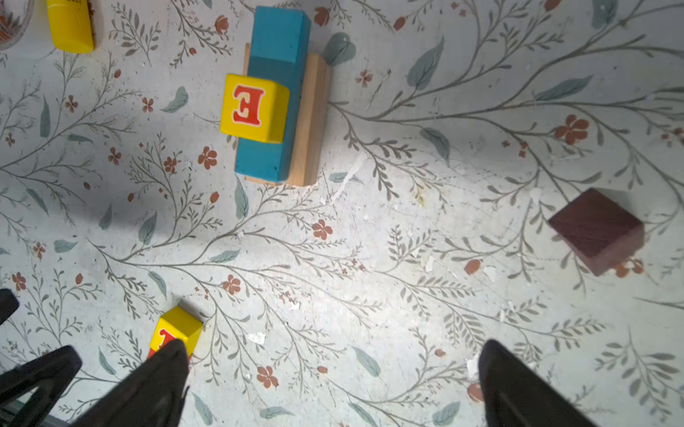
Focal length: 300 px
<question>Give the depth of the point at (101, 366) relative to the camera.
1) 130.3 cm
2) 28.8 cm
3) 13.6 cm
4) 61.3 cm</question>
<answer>2</answer>
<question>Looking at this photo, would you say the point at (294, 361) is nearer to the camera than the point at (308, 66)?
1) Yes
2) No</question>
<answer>2</answer>
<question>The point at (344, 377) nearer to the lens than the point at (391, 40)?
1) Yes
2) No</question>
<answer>2</answer>
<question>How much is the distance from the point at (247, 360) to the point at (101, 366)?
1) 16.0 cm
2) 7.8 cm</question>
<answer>1</answer>
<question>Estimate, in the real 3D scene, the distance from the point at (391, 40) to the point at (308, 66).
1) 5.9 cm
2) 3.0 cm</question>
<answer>1</answer>
